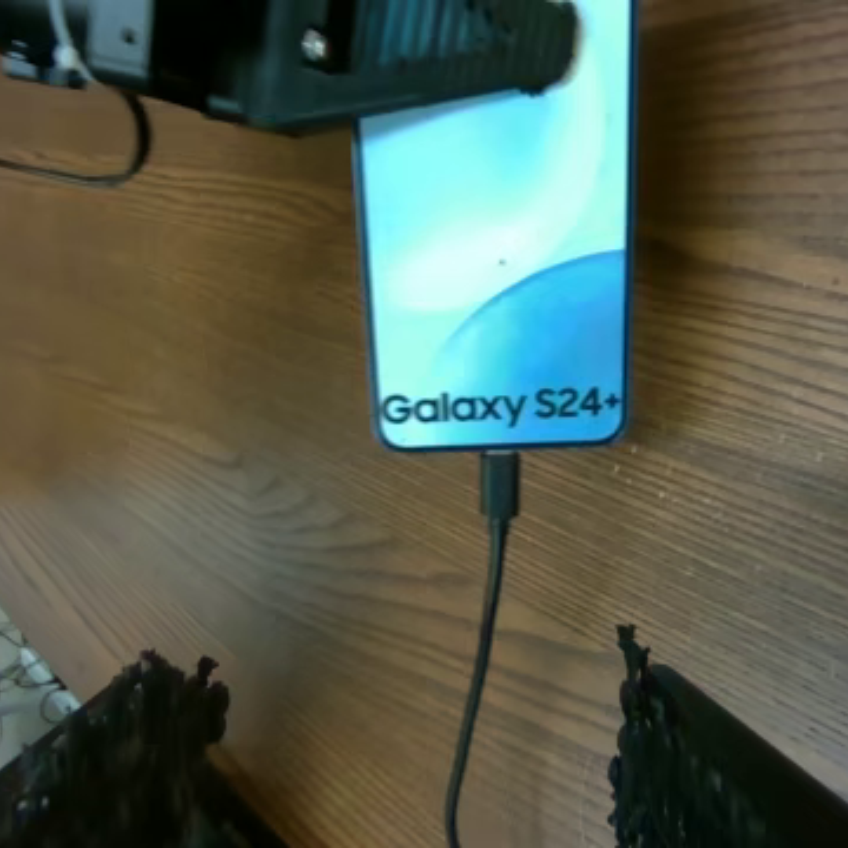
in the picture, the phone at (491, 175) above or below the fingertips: above
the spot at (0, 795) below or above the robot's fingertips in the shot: below
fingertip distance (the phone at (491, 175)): 15.3 cm
